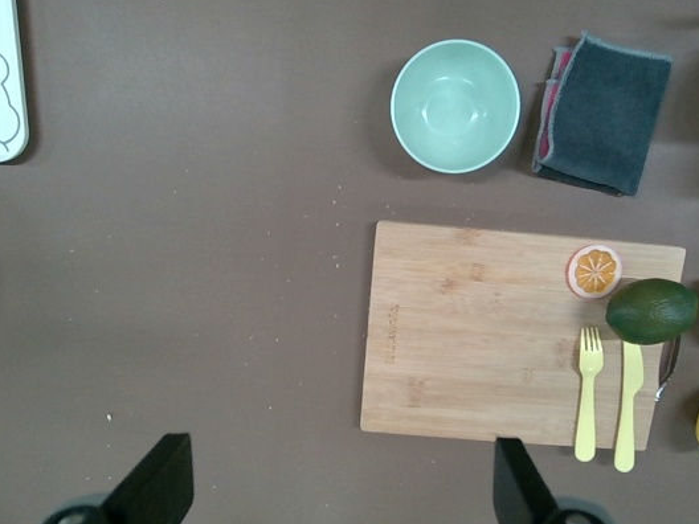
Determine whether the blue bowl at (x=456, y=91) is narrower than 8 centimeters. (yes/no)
no
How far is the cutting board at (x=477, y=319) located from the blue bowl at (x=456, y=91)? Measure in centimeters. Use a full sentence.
In the real scene, the cutting board at (x=477, y=319) and the blue bowl at (x=456, y=91) are separated by 23.7 centimeters, point to point.
